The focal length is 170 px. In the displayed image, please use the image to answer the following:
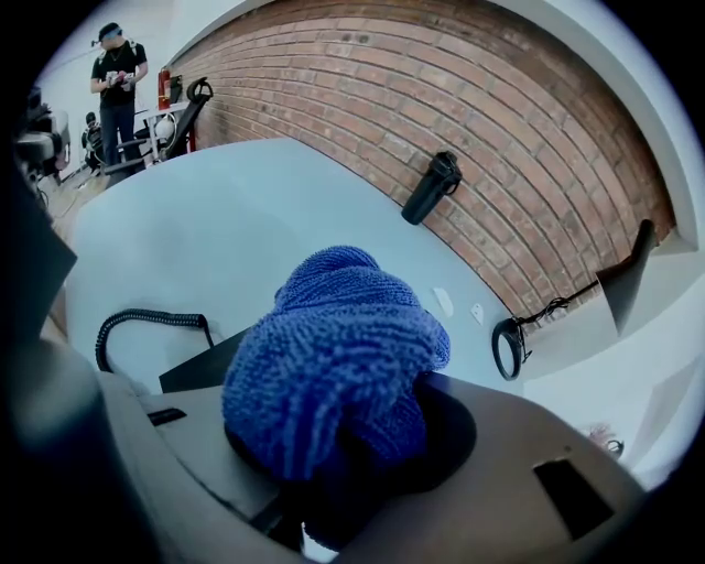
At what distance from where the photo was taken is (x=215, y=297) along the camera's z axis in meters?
0.178

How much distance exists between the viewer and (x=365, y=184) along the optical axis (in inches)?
19.78

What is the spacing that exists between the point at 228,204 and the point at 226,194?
0.124ft

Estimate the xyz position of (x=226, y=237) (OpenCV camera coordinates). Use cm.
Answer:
(-20.6, -7.2, 22.7)

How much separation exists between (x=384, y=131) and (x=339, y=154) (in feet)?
0.614

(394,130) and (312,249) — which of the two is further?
(394,130)

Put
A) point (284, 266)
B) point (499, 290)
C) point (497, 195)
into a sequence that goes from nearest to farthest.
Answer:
point (284, 266) < point (497, 195) < point (499, 290)

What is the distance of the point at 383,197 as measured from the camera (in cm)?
49.6

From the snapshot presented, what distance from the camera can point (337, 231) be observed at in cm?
32.8

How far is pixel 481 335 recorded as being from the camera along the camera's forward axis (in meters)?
0.332

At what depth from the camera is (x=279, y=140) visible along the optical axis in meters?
0.505

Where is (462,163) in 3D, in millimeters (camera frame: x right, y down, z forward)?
(286, -312, 339)

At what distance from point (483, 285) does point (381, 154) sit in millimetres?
525

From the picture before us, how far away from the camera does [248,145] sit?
41.2 centimetres

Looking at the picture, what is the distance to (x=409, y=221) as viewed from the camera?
1.518 feet

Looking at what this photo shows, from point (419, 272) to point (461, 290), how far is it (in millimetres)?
142

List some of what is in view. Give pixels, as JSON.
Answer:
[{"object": "cloth", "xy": [336, 354]}, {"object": "phone", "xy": [203, 369]}]
